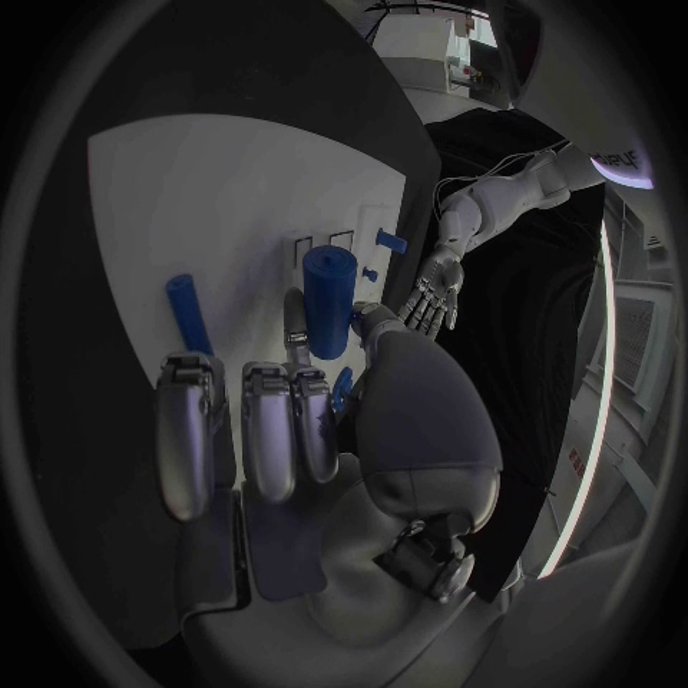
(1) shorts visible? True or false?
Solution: False
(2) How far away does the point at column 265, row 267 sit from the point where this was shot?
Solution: 12.7 cm
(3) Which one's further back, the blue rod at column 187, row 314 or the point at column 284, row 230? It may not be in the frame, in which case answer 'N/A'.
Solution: The point at column 284, row 230
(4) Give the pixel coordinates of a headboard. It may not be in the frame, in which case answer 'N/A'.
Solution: N/A
